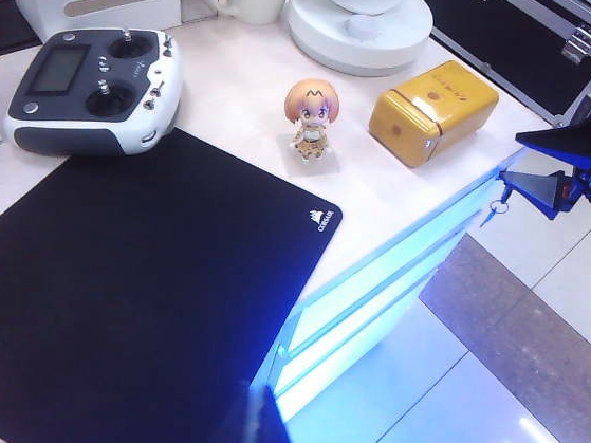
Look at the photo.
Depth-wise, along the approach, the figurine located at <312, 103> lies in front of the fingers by 393 mm.
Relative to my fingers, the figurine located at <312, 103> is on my right.
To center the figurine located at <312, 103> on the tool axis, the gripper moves 16 mm to the right and 65 mm down.
